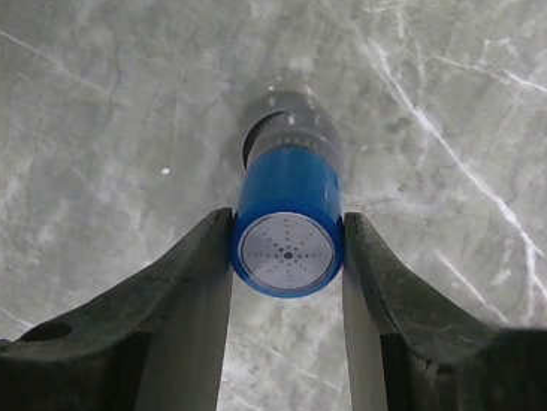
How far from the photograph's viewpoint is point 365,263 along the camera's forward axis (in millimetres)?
111

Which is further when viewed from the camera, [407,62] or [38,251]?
[38,251]

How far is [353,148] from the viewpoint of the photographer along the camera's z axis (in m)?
0.206

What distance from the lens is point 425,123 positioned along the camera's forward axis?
202mm

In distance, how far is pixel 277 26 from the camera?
0.187 meters

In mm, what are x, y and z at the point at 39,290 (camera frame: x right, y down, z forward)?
(-88, 32, 232)

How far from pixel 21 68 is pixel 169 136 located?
5.2 centimetres

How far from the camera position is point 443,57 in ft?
0.629

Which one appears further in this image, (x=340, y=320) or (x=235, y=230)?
(x=235, y=230)

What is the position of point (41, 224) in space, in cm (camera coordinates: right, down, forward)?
(-8.4, 0.7, 21.9)

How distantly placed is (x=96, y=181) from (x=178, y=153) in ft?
0.103

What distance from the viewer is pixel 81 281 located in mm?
230

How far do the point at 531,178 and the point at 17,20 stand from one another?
0.186m

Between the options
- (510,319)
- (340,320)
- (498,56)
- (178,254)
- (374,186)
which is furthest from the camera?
(510,319)

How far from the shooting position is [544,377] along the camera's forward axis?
0.033 metres

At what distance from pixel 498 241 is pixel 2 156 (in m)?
0.184

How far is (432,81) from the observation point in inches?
7.69

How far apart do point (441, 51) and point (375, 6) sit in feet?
0.090

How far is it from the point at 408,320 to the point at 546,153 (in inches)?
6.12

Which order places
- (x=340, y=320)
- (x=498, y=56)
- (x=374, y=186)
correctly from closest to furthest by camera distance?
1. (x=340, y=320)
2. (x=498, y=56)
3. (x=374, y=186)

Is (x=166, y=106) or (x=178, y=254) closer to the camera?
(x=178, y=254)

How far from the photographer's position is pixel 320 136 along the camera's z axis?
176 mm

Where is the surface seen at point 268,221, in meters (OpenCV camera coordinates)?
(-0.001, 0.003, 0.133)
